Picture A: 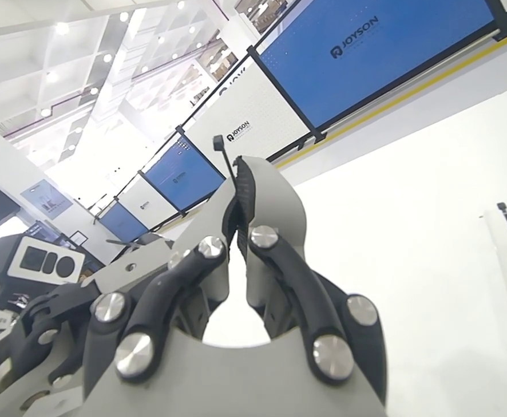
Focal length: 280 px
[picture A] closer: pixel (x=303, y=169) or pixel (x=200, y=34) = pixel (x=303, y=169)
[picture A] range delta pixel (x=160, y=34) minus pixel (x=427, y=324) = 6.73 metres
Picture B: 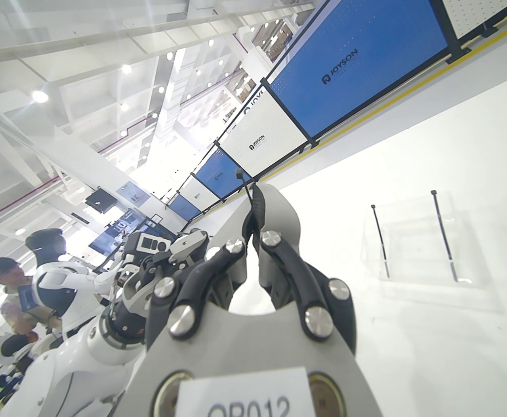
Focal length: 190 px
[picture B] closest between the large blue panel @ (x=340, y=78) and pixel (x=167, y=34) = the large blue panel @ (x=340, y=78)
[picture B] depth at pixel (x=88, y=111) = 5.39 metres
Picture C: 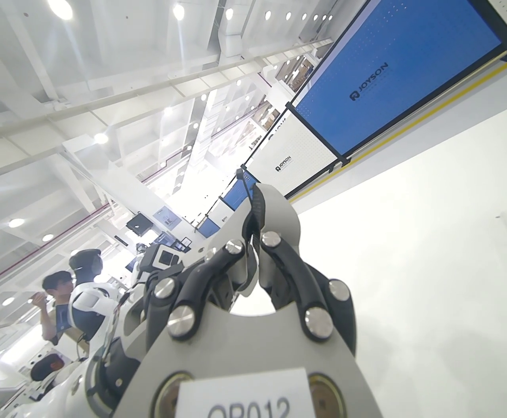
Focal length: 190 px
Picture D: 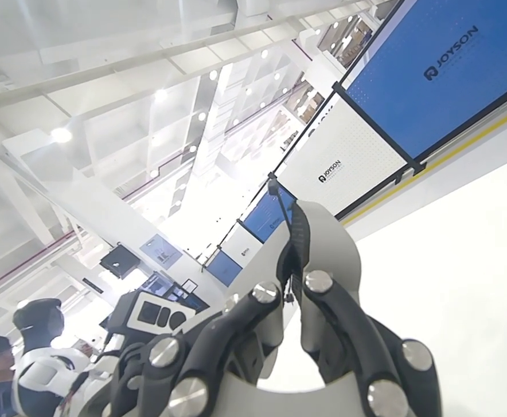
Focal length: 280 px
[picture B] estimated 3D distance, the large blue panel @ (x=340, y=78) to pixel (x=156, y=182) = 6.87 metres
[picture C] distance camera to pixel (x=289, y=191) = 3.12 metres
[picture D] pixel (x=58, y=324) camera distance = 1.60 metres
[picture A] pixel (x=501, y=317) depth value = 0.20 metres
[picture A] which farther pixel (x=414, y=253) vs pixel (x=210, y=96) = pixel (x=210, y=96)
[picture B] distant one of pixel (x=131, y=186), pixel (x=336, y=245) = pixel (x=131, y=186)
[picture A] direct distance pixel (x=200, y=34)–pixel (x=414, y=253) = 9.33 metres
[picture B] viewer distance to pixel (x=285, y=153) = 2.82 metres
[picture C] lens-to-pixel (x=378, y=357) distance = 0.19 metres
